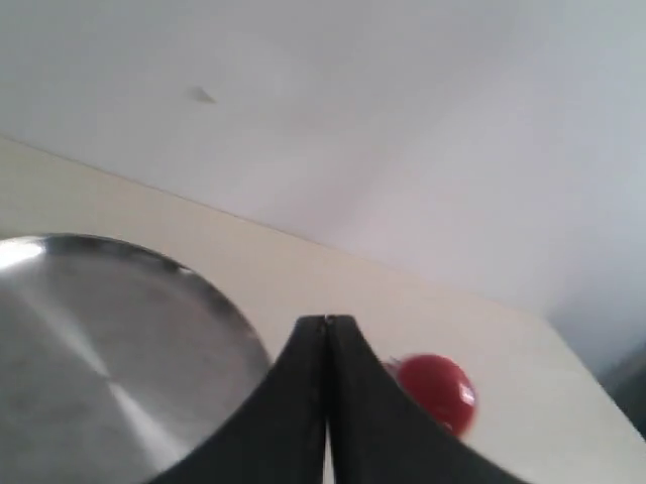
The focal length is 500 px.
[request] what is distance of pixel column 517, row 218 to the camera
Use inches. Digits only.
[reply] 30.9
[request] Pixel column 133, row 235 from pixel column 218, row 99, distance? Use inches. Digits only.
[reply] 6.3
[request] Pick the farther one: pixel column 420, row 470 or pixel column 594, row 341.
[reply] pixel column 594, row 341
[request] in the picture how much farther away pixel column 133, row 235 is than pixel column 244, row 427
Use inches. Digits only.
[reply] 15.7
